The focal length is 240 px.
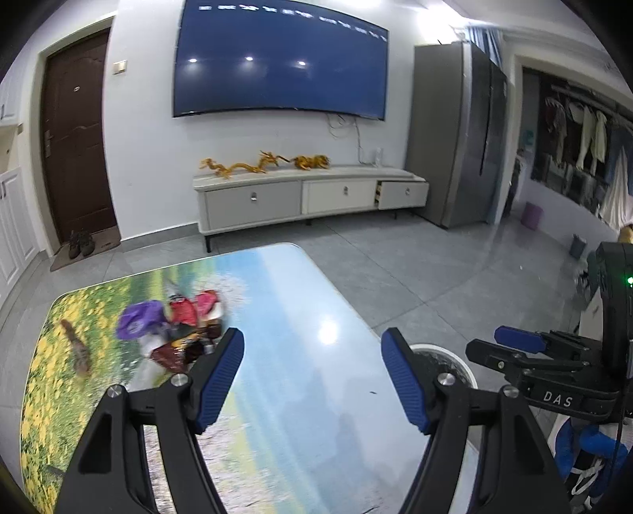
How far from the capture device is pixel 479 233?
1.940m

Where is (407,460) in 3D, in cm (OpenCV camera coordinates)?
(9.3, 19.2, 16.9)

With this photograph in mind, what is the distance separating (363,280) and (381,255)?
0.305 m

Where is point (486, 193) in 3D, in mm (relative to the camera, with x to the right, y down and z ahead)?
(1789, -753, 1959)

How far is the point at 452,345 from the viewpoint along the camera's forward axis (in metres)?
0.848

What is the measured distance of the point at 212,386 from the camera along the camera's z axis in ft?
0.236

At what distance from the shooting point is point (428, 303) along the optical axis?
107.3 cm

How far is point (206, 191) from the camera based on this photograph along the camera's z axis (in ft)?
3.835

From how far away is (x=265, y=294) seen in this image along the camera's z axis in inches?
14.81

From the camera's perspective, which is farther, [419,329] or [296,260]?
[419,329]

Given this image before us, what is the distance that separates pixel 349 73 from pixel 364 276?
4.697 ft

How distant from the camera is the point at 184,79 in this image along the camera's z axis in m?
0.919

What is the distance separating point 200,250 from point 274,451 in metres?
1.399

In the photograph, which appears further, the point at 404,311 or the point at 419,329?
the point at 404,311

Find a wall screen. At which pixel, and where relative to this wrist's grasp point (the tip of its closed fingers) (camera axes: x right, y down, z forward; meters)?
(280, 59), offset (-0.201, -1.324, 0.959)

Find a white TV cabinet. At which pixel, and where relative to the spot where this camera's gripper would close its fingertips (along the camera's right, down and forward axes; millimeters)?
[313, 196], offset (3, -480, 1379)

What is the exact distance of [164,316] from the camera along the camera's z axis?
270 mm

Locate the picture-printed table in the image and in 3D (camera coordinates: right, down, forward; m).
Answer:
(284, 307), at (-0.042, 0.060, 0.354)

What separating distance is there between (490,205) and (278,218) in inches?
91.77

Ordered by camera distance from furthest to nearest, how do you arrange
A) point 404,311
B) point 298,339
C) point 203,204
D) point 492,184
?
1. point 492,184
2. point 203,204
3. point 404,311
4. point 298,339
